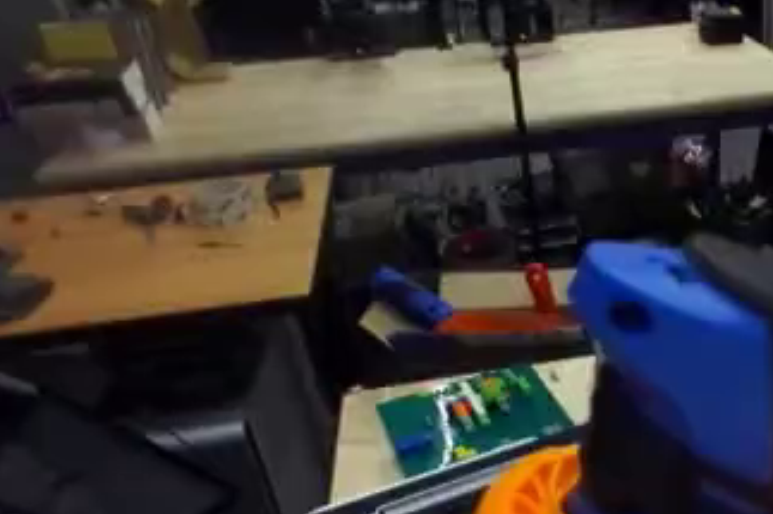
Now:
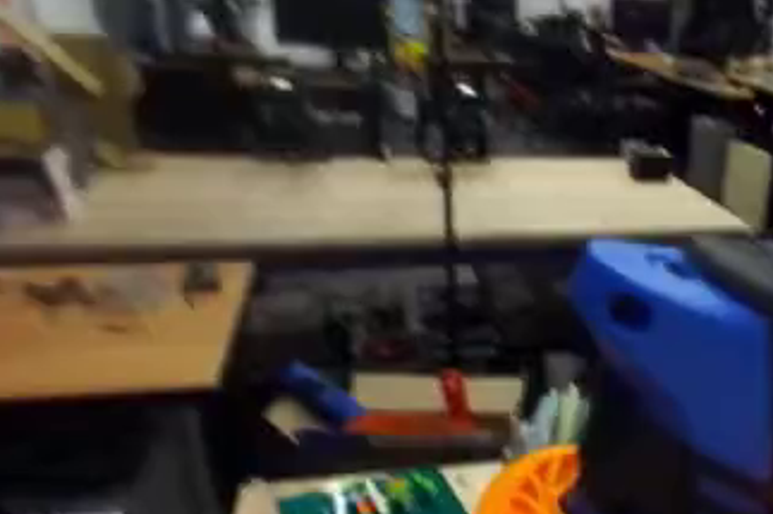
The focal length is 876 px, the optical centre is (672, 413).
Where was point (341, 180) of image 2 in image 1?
[408, 74]
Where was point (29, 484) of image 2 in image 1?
[150, 401]
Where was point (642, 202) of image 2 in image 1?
[714, 68]
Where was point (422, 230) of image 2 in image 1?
[493, 120]
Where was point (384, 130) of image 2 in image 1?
[446, 16]
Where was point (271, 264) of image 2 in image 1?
[350, 166]
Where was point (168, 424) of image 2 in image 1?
[273, 332]
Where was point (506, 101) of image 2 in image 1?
out of view
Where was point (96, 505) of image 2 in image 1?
[214, 418]
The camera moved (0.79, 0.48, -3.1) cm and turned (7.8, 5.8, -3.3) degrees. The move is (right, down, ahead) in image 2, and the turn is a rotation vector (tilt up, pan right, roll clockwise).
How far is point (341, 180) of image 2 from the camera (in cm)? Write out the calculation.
Match in image 1: (408, 74)
Lens distortion: small
With the camera's turn undone = (408, 74) rotated by (-7.8, -5.8, 3.3) degrees = (339, 179)
Parallax in x = 339 - 341 = -2 px, too small to triangulate
Depth ≈ 288.9 cm
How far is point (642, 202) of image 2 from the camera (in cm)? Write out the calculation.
Match in image 1: (714, 68)
Lens distortion: small
With the camera's turn undone = (714, 68) rotated by (-7.8, -5.8, 3.3) degrees = (641, 200)
Parallax in y = 200 - 202 = -2 px, too small to triangulate
Depth ≈ 273.1 cm
